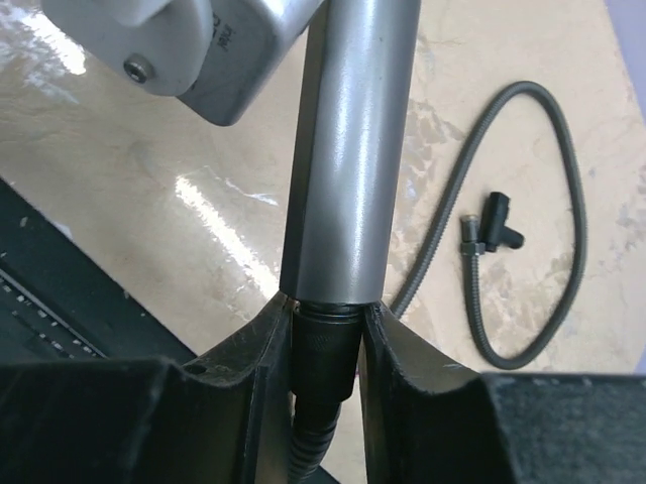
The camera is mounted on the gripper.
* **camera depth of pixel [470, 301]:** 16.9 inches.
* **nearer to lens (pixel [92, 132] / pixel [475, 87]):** Pixel [92, 132].
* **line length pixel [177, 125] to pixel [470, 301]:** 13.1 inches.
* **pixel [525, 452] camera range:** 1.2 inches.
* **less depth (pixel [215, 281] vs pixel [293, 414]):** Pixel [293, 414].
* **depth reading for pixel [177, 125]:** 10.9 inches.
